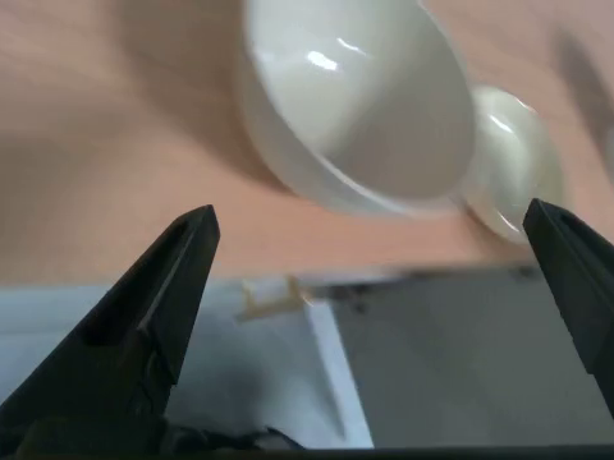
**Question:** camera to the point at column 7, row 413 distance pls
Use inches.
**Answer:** 2.7

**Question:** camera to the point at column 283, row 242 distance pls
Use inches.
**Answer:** 8.4

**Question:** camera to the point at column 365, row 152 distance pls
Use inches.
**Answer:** 9.9

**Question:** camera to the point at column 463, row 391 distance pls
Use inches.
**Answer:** 27.5

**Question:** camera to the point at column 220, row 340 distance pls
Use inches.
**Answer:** 37.5

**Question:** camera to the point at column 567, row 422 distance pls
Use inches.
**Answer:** 21.7

